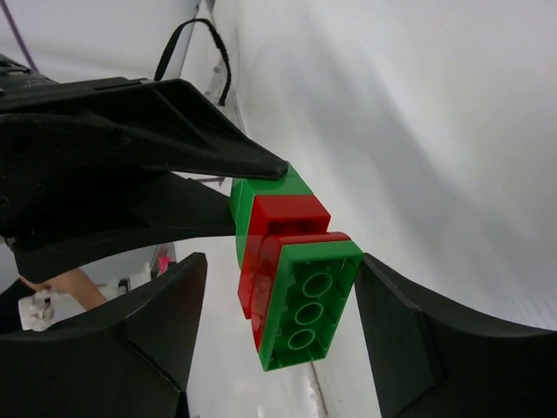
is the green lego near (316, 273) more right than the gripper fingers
yep
